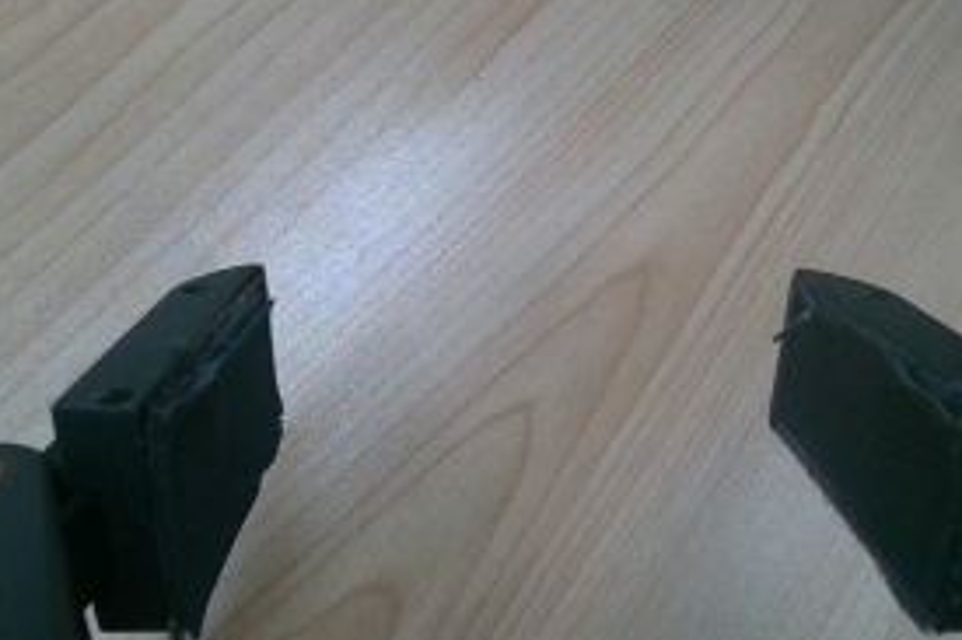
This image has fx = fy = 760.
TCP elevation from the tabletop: 3.6 centimetres
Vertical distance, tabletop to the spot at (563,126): 0.0 centimetres
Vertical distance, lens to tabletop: 13.2 centimetres
